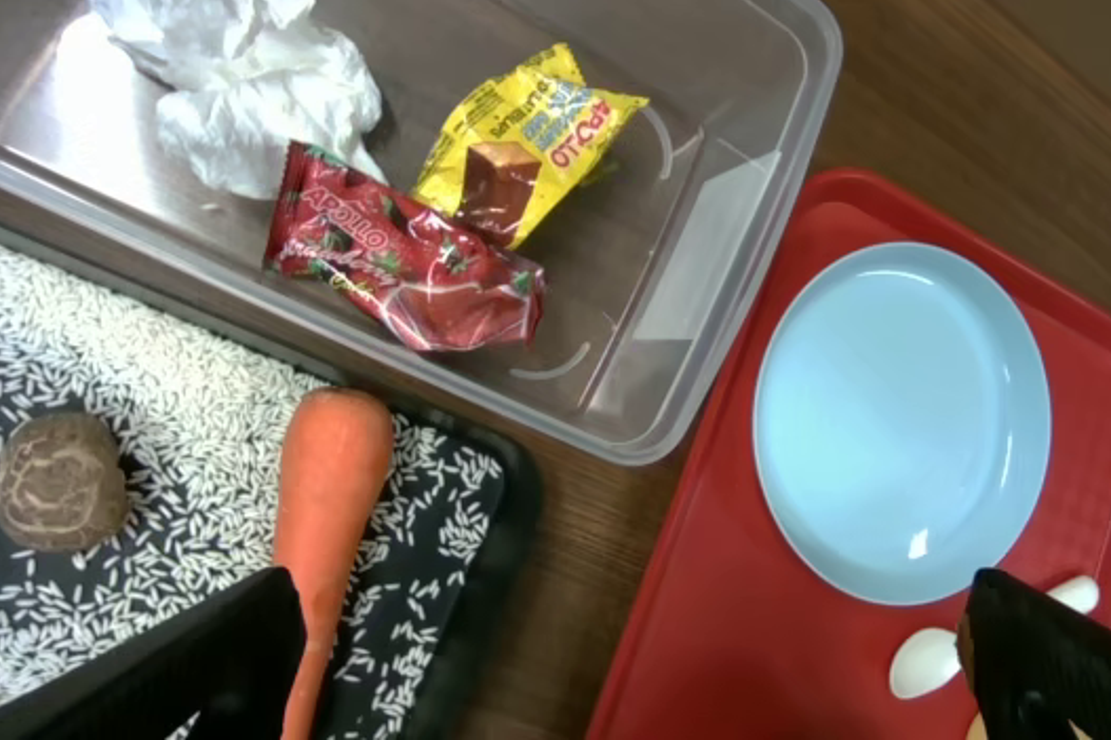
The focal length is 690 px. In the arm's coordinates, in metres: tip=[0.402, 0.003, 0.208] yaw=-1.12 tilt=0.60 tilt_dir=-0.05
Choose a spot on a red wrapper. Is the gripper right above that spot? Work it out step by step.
Red wrapper: at (447, 287)
Where the gripper would land: (481, 466)
Offset right in the picture: about -0.018 m
Offset up in the picture: about 0.071 m
Picture right, in the arm's axes = (cos(yaw), sin(yaw)) = (cos(-1.12), sin(-1.12)) = (0.436, -0.900)
Picture up, in the arm's axes = (-sin(yaw), cos(yaw)) = (0.900, 0.436)
Move = offset right * picture right + offset up * picture up = -0.018 * (0.436, -0.900) + 0.071 * (0.900, 0.436) = (0.056, 0.047) m
Target = tip + move = (0.402, 0.003) + (0.056, 0.047) = (0.458, 0.050) m
Distance to move = sqrt(0.056^2 + 0.047^2) = 0.073 m
Lined up (within 0.02 m)? 0.073 >= 0.02, so no
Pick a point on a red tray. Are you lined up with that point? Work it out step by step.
Red tray: at (751, 658)
Where the gripper would land: (481, 466)
Offset right in the picture: about 0.133 m
Offset up in the picture: about -0.098 m
Picture right, in the arm's axes = (cos(yaw), sin(yaw)) = (cos(-1.12), sin(-1.12)) = (0.436, -0.900)
Picture up, in the arm's axes = (-sin(yaw), cos(yaw)) = (0.900, 0.436)
Move = offset right * picture right + offset up * picture up = 0.133 * (0.436, -0.900) + (-0.098) * (0.900, 0.436) = (-0.030, -0.162) m
Target = tip + move = (0.402, 0.003) + (-0.030, -0.162) = (0.372, -0.159) m
Distance to move = sqrt((-0.030)^2 + (-0.162)^2) = 0.165 m
Lined up (within 0.02 m)? 0.165 >= 0.02, so no
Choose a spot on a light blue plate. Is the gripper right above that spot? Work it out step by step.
Light blue plate: at (901, 401)
Where the gripper would land: (481, 466)
Offset right in the picture: about 0.221 m
Offset up in the picture: about 0.031 m
Picture right, in the arm's axes = (cos(yaw), sin(yaw)) = (cos(-1.12), sin(-1.12)) = (0.436, -0.900)
Picture up, in the arm's axes = (-sin(yaw), cos(yaw)) = (0.900, 0.436)
Move = offset right * picture right + offset up * picture up = 0.221 * (0.436, -0.900) + 0.031 * (0.900, 0.436) = (0.124, -0.185) m
Target = tip + move = (0.402, 0.003) + (0.124, -0.185) = (0.526, -0.182) m
Distance to move = sqrt(0.124^2 + (-0.185)^2) = 0.223 m
Lined up (within 0.02 m)? 0.223 >= 0.02, so no
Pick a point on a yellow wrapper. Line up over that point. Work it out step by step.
Yellow wrapper: at (532, 129)
Where the gripper would land: (481, 466)
Offset right in the picture: about 0.013 m
Offset up in the picture: about 0.138 m
Picture right, in the arm's axes = (cos(yaw), sin(yaw)) = (cos(-1.12), sin(-1.12)) = (0.436, -0.900)
Picture up, in the arm's axes = (-sin(yaw), cos(yaw)) = (0.900, 0.436)
Move = offset right * picture right + offset up * picture up = 0.013 * (0.436, -0.900) + 0.138 * (0.900, 0.436) = (0.130, 0.048) m
Target = tip + move = (0.402, 0.003) + (0.130, 0.048) = (0.532, 0.051) m
Distance to move = sqrt(0.130^2 + 0.048^2) = 0.139 m
Lined up to begin with (within 0.02 m)? 0.139 >= 0.02, so no
